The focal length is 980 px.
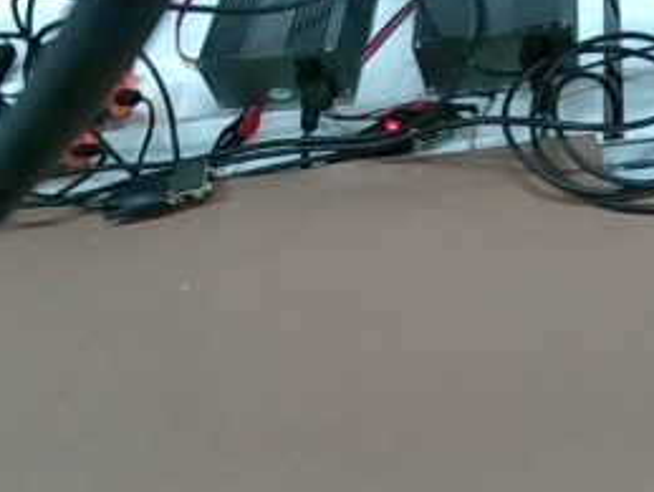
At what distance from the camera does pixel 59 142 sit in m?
0.113

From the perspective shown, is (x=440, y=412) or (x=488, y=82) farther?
(x=488, y=82)

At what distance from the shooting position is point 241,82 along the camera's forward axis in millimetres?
814

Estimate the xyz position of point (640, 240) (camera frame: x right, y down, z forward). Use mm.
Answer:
(206, -4, 628)

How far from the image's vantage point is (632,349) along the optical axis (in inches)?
22.93

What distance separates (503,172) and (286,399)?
0.224 metres

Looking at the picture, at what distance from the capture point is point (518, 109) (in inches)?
28.80

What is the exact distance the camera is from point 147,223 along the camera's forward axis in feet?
2.606

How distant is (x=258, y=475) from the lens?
2.036 feet

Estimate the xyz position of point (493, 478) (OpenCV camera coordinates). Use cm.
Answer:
(9.8, 13.7, 56.3)

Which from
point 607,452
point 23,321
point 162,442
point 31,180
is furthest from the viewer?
point 23,321

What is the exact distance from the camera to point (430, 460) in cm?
58.5

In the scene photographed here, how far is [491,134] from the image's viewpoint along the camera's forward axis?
0.726 meters

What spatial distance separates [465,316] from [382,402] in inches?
3.12

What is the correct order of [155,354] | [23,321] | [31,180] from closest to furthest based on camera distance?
[31,180] → [155,354] → [23,321]

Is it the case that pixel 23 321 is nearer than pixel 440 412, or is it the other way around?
pixel 440 412

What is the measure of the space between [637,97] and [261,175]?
29.1 centimetres

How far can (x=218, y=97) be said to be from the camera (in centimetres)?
83.2

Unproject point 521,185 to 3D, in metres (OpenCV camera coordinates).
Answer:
(0.138, -0.043, 0.689)

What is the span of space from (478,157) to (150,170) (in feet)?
0.883

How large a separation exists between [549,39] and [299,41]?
0.642 ft

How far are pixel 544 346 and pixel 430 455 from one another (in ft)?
0.327

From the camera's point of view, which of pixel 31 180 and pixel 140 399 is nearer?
pixel 31 180
